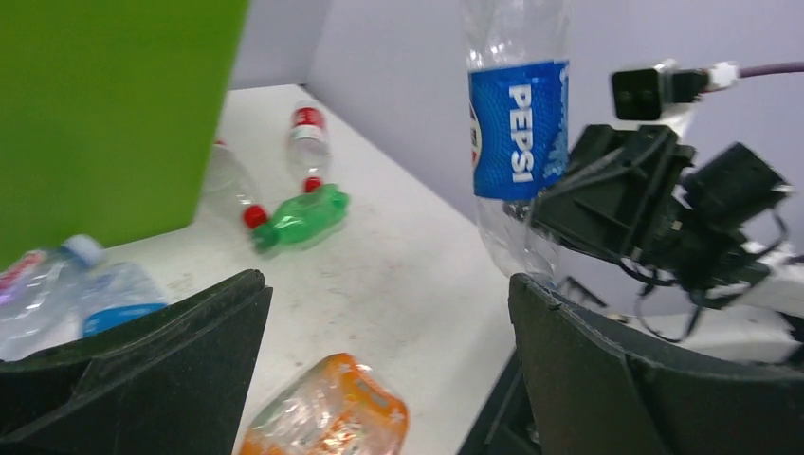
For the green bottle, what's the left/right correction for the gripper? 0.122 m left
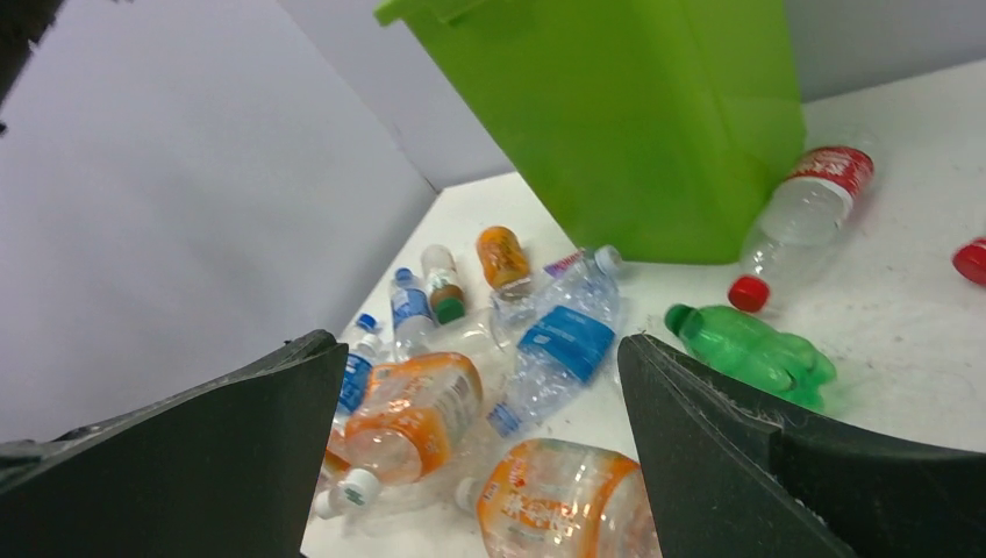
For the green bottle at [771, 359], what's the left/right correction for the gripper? 0.205 m right
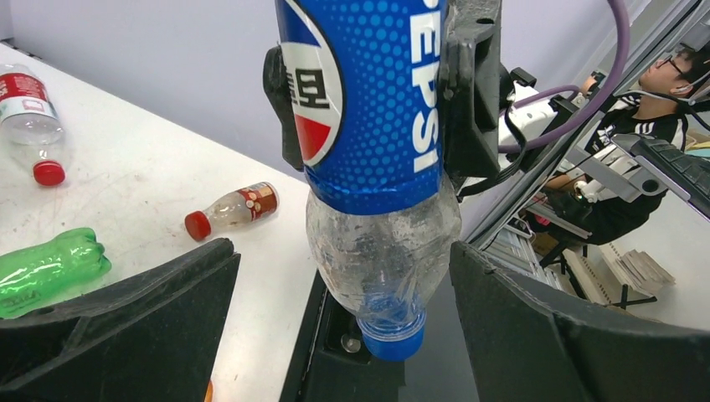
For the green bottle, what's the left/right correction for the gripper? 0.308 m left
